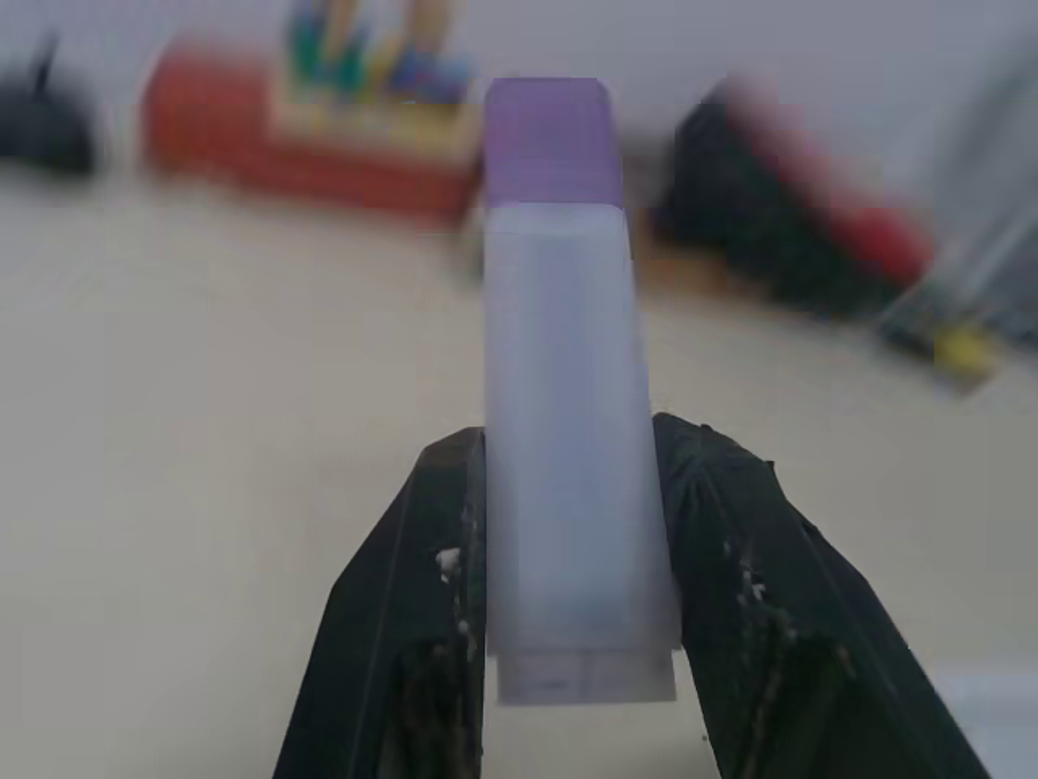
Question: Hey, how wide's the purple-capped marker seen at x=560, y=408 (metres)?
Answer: 0.02 metres.

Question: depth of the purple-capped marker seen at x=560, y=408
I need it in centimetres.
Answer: 9 centimetres.

